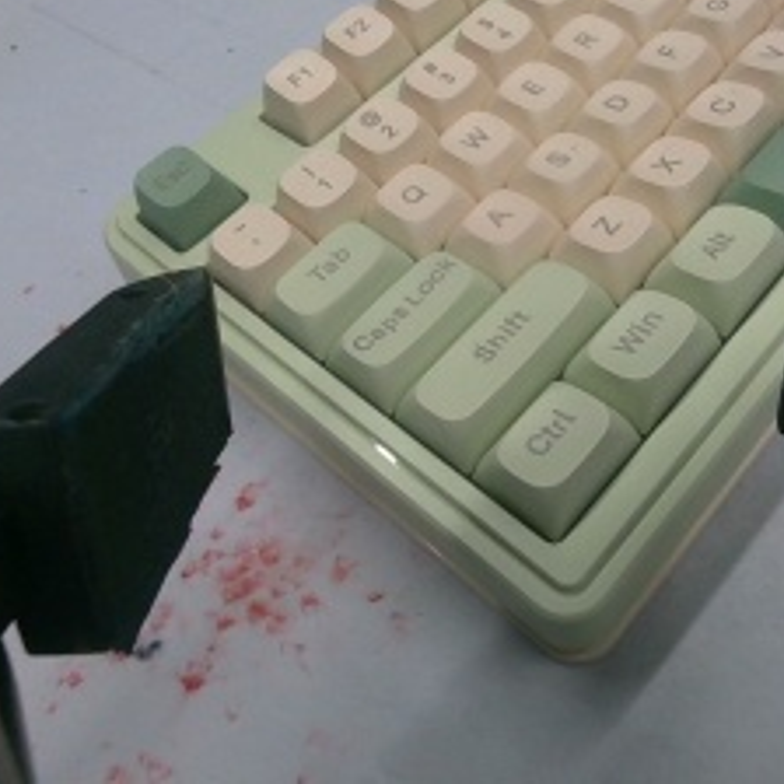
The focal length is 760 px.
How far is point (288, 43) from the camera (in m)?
0.256
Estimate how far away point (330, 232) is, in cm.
15.1
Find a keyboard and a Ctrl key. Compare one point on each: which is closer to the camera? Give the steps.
Keyboard: pixel (519, 197), depth: about 14.8 cm
Ctrl key: pixel (551, 463), depth: about 11.7 cm
Depths: 11.7 < 14.8
Closer: Ctrl key
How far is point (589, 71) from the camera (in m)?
0.166
